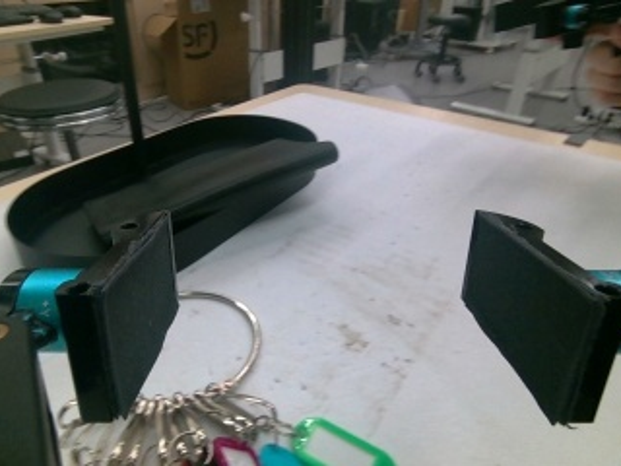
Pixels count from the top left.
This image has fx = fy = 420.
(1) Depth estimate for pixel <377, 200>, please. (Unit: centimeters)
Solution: approximately 38.4 centimeters
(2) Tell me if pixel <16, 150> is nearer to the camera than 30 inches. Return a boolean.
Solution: false
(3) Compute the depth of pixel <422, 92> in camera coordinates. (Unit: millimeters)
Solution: approximately 2998 millimeters
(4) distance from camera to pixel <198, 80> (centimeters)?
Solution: approximately 252.4 centimeters
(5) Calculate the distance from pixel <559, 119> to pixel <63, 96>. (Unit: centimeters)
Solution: approximately 265.0 centimeters
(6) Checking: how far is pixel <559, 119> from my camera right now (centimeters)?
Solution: approximately 259.6 centimeters
